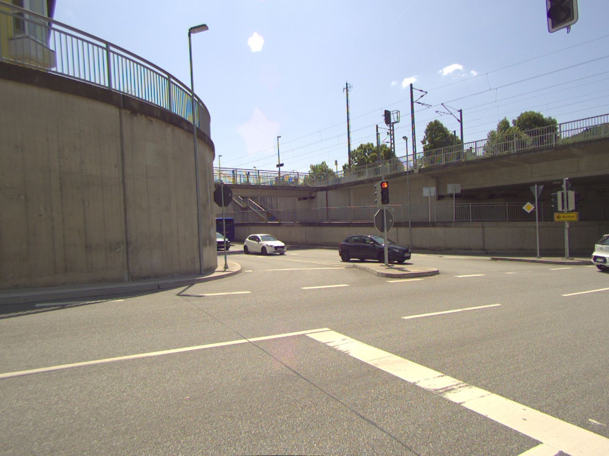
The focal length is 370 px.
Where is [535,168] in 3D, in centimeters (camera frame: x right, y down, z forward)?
(1543, -383, 2599)

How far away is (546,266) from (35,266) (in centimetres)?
1721

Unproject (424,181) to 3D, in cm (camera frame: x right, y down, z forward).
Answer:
(986, -367, 3138)

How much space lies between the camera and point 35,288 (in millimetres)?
7698

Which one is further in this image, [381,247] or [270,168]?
[270,168]

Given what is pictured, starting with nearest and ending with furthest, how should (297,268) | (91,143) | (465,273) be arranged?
(91,143), (465,273), (297,268)

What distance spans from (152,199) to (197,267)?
322 cm

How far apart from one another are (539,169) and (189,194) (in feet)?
77.3

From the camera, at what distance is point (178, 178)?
12.3 meters

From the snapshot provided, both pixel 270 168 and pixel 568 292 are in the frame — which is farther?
pixel 270 168

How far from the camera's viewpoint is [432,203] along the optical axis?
28552mm

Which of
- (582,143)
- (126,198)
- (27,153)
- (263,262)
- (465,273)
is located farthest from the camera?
(582,143)

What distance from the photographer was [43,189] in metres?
8.26

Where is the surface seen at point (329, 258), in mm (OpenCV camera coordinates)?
(1377, 1620, 21064)

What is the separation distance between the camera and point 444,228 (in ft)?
92.6

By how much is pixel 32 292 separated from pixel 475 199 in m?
33.3

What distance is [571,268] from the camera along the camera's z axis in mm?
15044

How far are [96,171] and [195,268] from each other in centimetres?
499

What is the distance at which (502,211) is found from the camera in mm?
32315

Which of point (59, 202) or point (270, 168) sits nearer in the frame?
point (59, 202)

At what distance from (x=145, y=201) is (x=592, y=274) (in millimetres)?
14629

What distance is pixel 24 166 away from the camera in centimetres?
796

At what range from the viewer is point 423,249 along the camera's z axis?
2781cm
